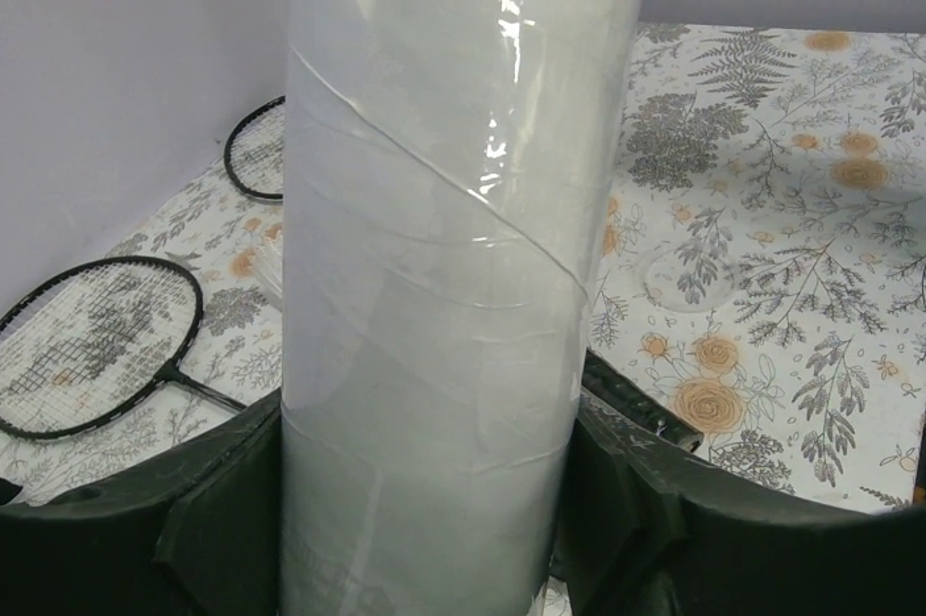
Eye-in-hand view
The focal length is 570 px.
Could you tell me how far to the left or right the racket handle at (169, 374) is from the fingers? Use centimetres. 21.8 cm to the left
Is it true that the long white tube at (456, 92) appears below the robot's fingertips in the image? No
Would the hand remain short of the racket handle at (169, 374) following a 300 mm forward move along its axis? No
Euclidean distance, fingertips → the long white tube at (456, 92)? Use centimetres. 8.7 cm
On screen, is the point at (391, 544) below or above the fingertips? Below
